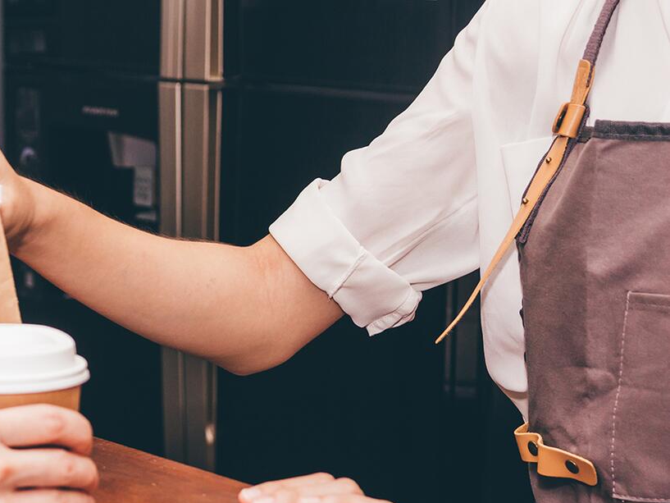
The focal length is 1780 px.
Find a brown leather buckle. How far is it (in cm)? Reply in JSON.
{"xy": [553, 459], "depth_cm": 125.5}
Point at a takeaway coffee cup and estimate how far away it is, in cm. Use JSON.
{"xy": [5, 368], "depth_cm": 98.0}
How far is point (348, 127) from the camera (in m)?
1.93
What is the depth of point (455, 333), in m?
1.85
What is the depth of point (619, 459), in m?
1.21
